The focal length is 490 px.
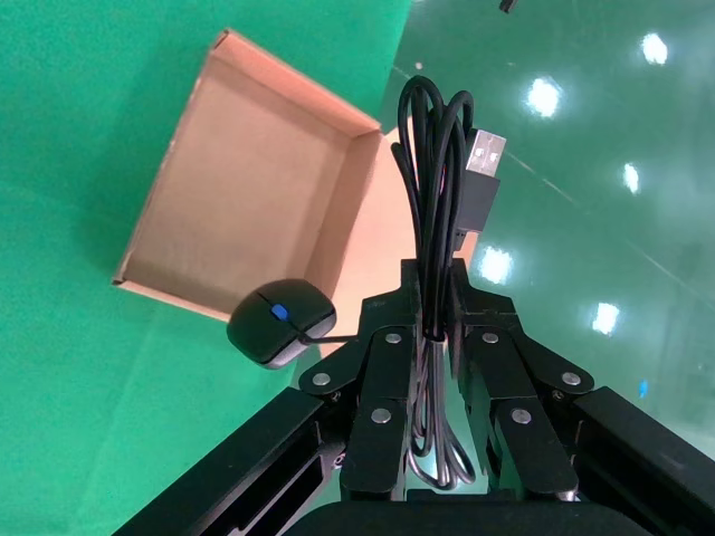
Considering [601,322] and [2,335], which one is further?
[601,322]

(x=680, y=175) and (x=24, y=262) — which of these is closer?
(x=24, y=262)

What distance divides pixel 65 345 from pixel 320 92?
31.0 centimetres

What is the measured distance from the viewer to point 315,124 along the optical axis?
0.510 meters

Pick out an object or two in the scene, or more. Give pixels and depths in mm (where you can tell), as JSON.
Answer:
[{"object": "mouse", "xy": [279, 319]}, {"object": "box", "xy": [241, 201], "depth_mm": 476}]

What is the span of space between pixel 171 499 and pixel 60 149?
0.415 m

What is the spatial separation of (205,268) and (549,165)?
4.347 feet

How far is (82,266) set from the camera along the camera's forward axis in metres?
0.421

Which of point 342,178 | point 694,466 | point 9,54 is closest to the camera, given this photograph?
point 694,466

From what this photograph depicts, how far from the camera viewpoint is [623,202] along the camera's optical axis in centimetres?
170.0

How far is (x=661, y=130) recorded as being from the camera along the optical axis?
1.825 m

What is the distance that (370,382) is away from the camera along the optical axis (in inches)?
3.88

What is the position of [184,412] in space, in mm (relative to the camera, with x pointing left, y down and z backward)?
(159, 135, -468)

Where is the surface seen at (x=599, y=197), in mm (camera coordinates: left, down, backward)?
(-846, -249, -1629)

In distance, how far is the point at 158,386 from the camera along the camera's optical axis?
1.495ft

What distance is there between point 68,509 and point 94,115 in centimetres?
32.8

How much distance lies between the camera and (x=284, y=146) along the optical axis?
49.5 cm

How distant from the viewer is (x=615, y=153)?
1.673m
